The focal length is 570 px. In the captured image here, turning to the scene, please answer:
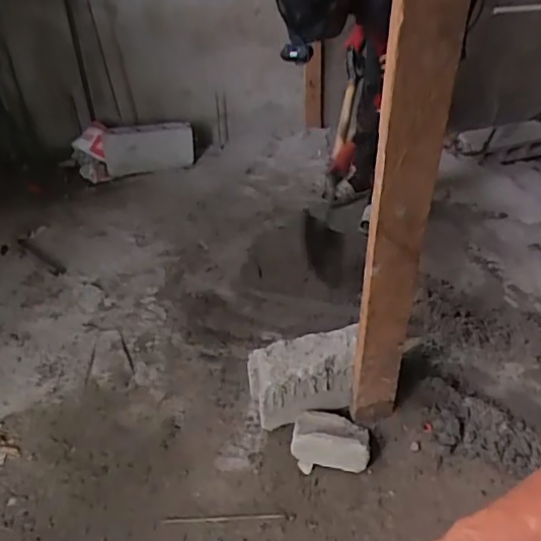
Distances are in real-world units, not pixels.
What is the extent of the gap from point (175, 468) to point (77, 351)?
1.775 feet

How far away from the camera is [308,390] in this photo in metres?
1.478

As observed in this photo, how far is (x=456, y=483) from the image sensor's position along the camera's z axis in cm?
142.2

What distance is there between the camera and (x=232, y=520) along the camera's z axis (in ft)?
4.417

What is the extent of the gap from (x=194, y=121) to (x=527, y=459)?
2052 mm

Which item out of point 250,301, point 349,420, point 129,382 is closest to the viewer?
point 349,420

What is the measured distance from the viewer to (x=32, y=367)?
1.720 m

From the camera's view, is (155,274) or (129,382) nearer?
(129,382)

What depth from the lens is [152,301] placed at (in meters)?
1.974

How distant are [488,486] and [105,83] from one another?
2.218 metres

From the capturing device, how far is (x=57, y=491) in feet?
4.637

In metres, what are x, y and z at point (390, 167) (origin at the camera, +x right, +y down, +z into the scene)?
(0.226, -0.193, 1.074)

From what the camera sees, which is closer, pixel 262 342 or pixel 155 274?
pixel 262 342

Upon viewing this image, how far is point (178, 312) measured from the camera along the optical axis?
192.5 centimetres

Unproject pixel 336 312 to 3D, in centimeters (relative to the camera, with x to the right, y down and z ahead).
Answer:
(22.4, 14.2, 192.9)

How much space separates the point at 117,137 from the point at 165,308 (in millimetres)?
1102

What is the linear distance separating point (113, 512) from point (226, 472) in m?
0.283

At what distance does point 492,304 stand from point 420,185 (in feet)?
3.122

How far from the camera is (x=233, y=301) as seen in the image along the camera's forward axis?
1948mm

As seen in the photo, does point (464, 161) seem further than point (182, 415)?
Yes

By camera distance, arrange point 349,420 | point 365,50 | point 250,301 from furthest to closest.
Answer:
point 365,50 > point 250,301 > point 349,420

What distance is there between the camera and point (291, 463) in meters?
1.467

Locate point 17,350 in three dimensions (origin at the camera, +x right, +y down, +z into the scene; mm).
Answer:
(-788, 248, 1780)
